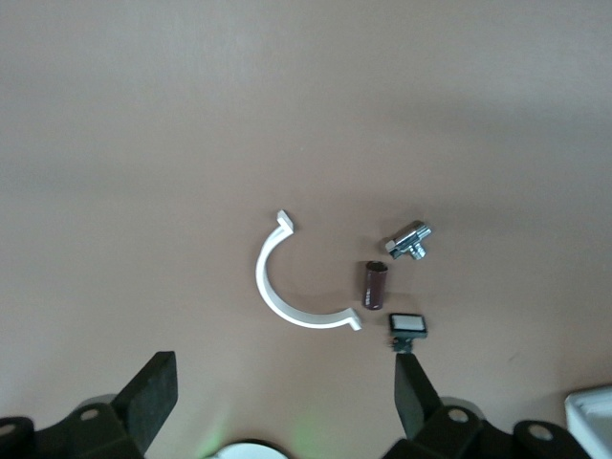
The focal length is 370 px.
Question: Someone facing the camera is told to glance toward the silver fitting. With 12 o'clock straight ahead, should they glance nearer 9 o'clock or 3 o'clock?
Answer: 9 o'clock

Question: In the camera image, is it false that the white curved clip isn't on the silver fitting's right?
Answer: no

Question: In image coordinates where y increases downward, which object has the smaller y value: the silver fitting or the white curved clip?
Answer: the silver fitting

